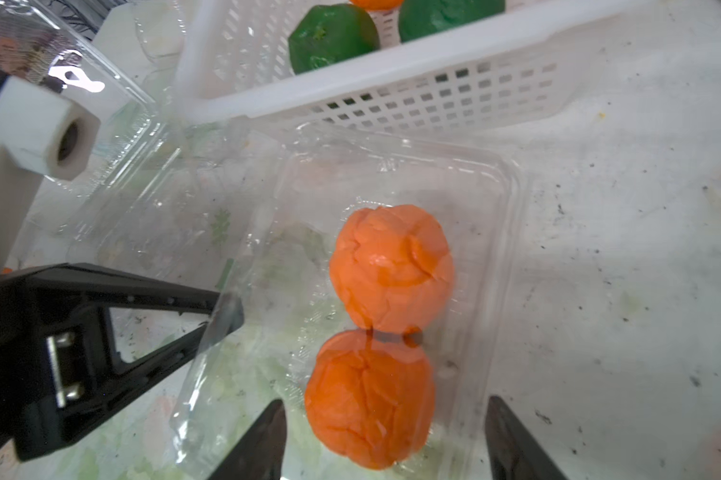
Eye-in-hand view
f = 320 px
Does the white basket at pixel (488, 74) come before or after the image centre in a right-to-left scan? Return JSON.
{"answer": "before"}
Splitting the photo down the middle, which half would be safe to throw away if the part of the white basket at pixel (488, 74) is needed, left or right? Return JSON.
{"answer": "left"}
